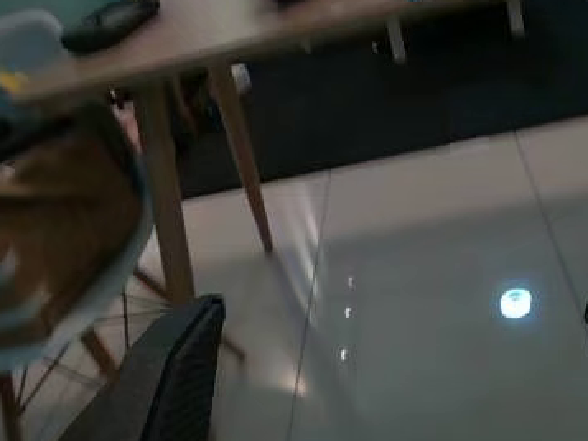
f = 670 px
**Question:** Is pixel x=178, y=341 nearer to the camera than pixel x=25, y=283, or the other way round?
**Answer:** pixel x=178, y=341

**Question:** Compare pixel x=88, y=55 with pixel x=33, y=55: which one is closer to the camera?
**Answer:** pixel x=88, y=55

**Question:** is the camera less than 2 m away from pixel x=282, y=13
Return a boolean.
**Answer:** True

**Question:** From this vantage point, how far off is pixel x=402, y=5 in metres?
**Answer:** 0.726

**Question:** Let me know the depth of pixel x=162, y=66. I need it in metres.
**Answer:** 0.794

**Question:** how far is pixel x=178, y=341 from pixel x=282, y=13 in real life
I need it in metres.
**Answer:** 0.779

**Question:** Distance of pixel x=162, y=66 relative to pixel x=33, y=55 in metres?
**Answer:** 0.376

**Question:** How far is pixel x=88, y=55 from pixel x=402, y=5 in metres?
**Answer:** 0.444

